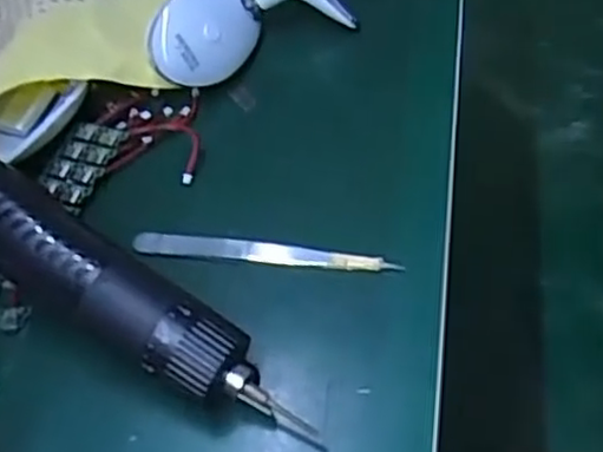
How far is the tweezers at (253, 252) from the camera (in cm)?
35.6
